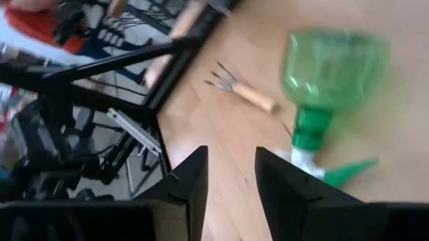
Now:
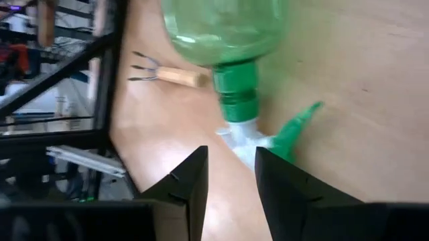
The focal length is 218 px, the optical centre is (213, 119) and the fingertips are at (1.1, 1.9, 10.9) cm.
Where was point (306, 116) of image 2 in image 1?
[357, 165]
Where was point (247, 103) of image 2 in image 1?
[312, 139]
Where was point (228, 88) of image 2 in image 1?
[304, 124]
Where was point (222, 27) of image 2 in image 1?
[320, 80]
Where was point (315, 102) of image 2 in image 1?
[368, 158]
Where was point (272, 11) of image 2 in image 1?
[357, 83]
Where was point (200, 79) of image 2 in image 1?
[274, 107]
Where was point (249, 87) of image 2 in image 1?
[320, 129]
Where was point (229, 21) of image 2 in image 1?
[327, 78]
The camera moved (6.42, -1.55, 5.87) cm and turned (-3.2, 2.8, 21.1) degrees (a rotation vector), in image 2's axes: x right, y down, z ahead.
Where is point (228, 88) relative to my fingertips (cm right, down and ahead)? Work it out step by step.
Match in image 1: (304, 124)
Lens distortion: small
With the camera's turn undone = (304, 124) rotated by (3.2, -2.8, -21.1) degrees = (286, 81)
Disparity in x = 286 - 228 = 58 px
Pixels from centre = 286 - 213 = 73 px
Depth = (focal length · move right - pixels from centre · move ahead) / disparity = (218 · 6.42 - 73 · 5.87) / 58 = (1399.56 - 428.51) / 58 = 971.05 / 58 = 16.7 cm
Right of the camera = (x - centre x) · depth / focal length = (228 - 213) · 16.7 / 218 = 1.1 cm
Down from the camera = (y - centre y) · depth / focal length = (88 - 119) · 16.7 / 218 = -2.4 cm
From the fingertips = (right, down, depth) - fingertips = (1.1, -2.4, 16.7) - (1.1, 1.9, 10.9) = (0.0, -4.3, 5.8) cm
Is that point where the fingertips would close? no
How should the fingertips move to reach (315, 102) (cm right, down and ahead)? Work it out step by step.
Match in image 1: (368, 158)
Lens distortion: small
With the camera's turn undone = (368, 158) rotated by (3.2, -2.8, -21.1) degrees = (354, 90)
Disparity in x = 354 - 315 = 39 px
Pixels from centre = 354 - 213 = 141 px
Depth = (focal length · move right - pixels from centre · move ahead) / disparity = (218 · 6.42 - 141 · 5.87) / 39 = (1399.56 - 827.67) / 39 = 571.89 / 39 = 14.7 cm
Right of the camera = (x - centre x) · depth / focal length = (315 - 213) · 14.7 / 218 = 6.9 cm
Down from the camera = (y - centre y) · depth / focal length = (102 - 119) · 14.7 / 218 = -1.1 cm
From the fingertips = (right, down, depth) - fingertips = (6.9, -1.1, 14.7) - (1.1, 1.9, 10.9) = (5.8, -3.0, 3.8) cm
Is that point where the fingertips would close? no
